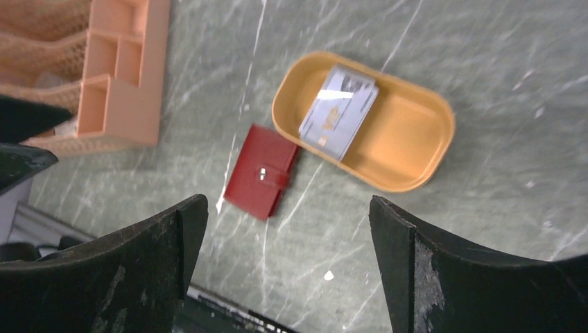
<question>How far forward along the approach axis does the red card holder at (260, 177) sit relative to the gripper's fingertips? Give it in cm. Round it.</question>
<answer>14</answer>
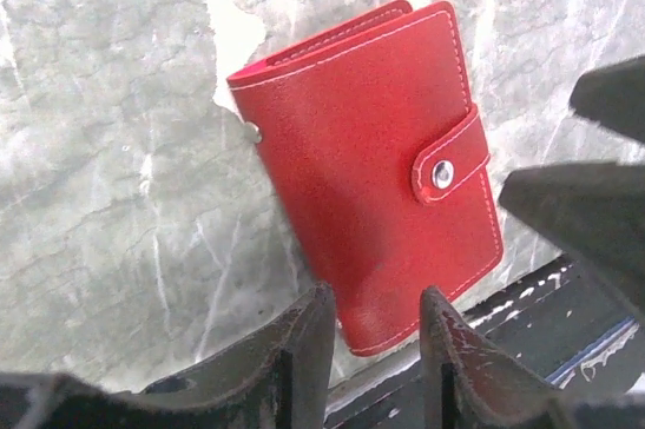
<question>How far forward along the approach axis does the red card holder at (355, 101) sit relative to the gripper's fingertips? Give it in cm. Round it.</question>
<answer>5</answer>
